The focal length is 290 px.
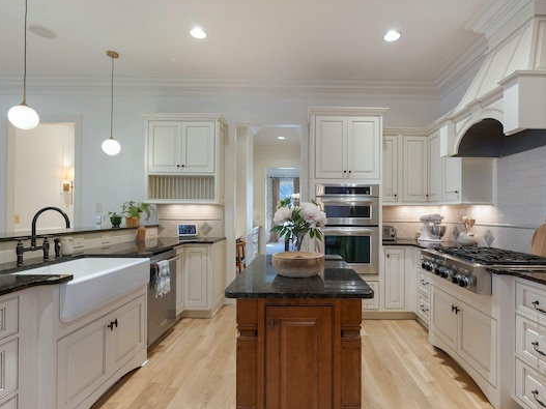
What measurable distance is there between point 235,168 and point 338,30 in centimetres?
220

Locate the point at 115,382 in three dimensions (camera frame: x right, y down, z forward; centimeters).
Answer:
(-117, 133, 226)

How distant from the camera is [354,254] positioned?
3.49 m

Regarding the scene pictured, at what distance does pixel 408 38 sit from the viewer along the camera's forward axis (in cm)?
297

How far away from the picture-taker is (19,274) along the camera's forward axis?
1701 millimetres

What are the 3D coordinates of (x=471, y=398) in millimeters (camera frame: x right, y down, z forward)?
(1419, 1381, 1991)

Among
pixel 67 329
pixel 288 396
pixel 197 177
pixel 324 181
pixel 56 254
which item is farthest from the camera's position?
pixel 197 177

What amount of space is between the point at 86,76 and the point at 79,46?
0.84m

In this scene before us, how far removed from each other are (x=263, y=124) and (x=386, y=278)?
2.62 m

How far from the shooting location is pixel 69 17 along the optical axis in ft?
9.55

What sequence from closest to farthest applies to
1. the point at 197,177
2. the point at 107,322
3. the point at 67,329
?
the point at 67,329 → the point at 107,322 → the point at 197,177

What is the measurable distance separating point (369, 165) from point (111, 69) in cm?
353

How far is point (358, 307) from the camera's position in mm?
1443

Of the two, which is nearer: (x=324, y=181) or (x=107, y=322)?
(x=107, y=322)

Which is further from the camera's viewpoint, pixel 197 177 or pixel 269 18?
pixel 197 177

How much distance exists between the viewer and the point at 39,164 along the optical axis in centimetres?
555

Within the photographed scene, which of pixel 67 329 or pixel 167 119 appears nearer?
pixel 67 329

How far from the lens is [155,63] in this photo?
3.76 meters

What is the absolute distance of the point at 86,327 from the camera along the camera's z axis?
1860 mm

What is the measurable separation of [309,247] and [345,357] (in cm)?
221

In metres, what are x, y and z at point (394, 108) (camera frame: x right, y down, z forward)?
(1.71, -1.35, 4.06)

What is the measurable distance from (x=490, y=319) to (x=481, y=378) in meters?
0.47

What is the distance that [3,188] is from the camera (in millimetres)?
4358
